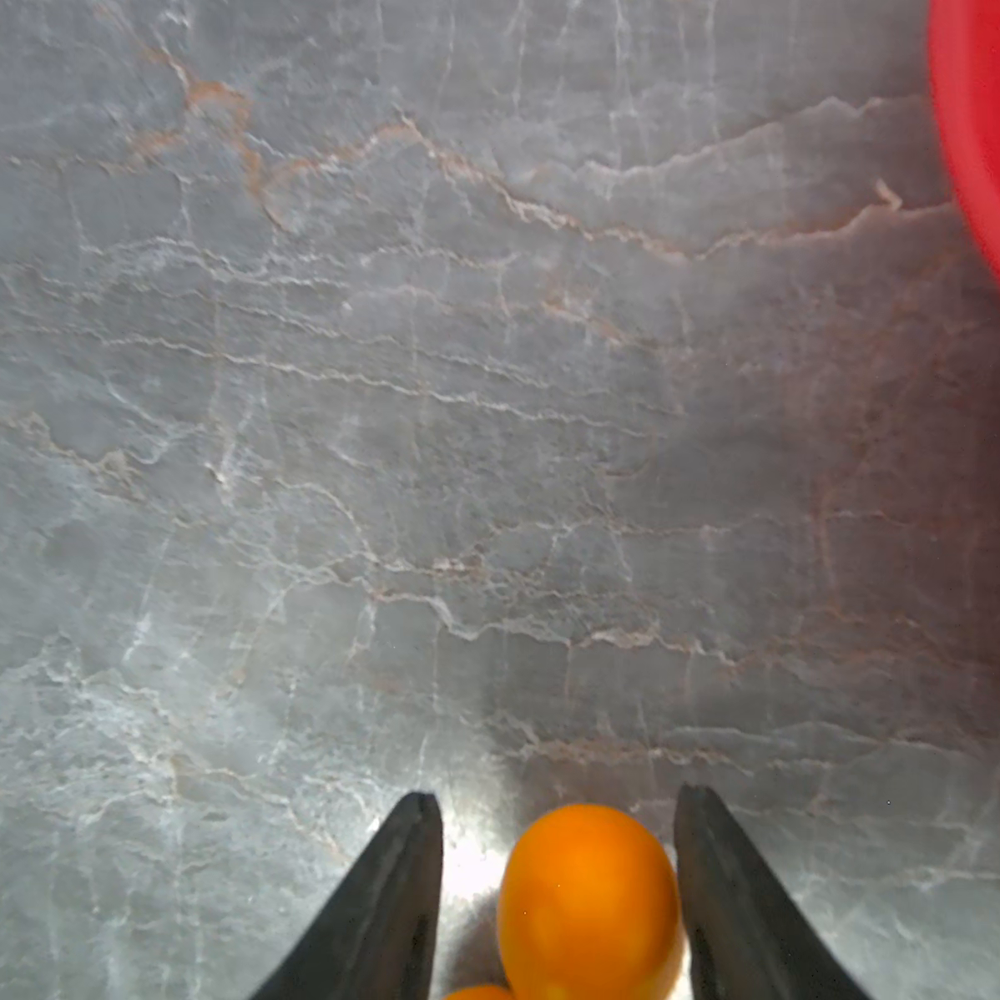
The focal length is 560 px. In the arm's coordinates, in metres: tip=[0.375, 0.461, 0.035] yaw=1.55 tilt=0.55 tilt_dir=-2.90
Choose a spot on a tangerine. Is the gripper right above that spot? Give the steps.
Tangerine: pixel (588, 894)
Going straight down, the gripper lands at: (561, 815)
Gap right in the image ≈ 0.005 m
Gap up in the image ≈ -0.008 m
Image right, in the arm's axes = (cos(yaw), sin(yaw)) = (cos(1.55), sin(1.55)) = (0.021, 1.000)
Image up, in the arm's axes = (-sin(yaw), cos(yaw)) = (-1.000, 0.021)
Move = gap right × image right + gap up × image up = 0.005 × (0.021, 1.000) + (-0.008) × (-1.000, 0.021) = (0.008, 0.005) m
Goal = tip + move = (0.375, 0.461) + (0.008, 0.005) = (0.383, 0.466) m
Distance to move = √(0.008² + 0.005²) = 0.009 m
Lined up (within 0.02 m)? 0.009 < 0.02, so yes
